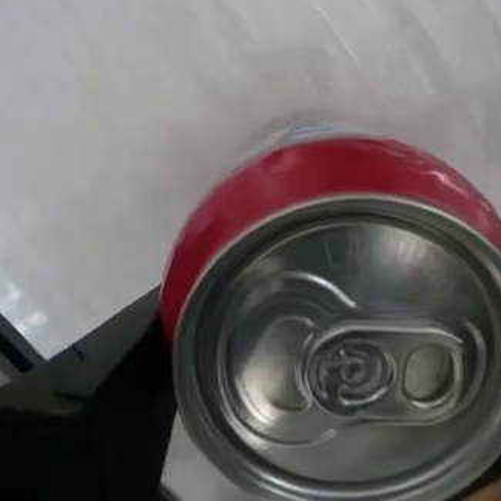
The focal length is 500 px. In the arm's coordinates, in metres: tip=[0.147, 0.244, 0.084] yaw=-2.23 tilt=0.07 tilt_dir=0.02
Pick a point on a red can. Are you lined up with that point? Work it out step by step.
Red can: pixel (346, 330)
Spot straight below the gripper: (344, 310)
Gap right in the image ~ -0.002 m
Gap up in the image ~ 0.011 m (as if seen from straight overhead; perspective puts the point's pixel below the landing spot)
Image right, in the arm's axes = (cos(yaw), sin(yaw)) = (cos(-2.23), sin(-2.23)) = (-0.612, -0.790)
Image up, in the arm's axes = (-sin(yaw), cos(yaw)) = (0.790, -0.612)
Move = gap right * image right + gap up * image up = -0.002 * (-0.612, -0.790) + 0.011 * (0.790, -0.612) = (0.010, -0.005) m
New position = tip + move = (0.147, 0.244) + (0.010, -0.005) = (0.157, 0.239) m
Distance to move = sqrt(0.010**2 + (-0.005)**2) = 0.011 m
Lined up (within 0.02 m)? 0.011 < 0.02, so yes
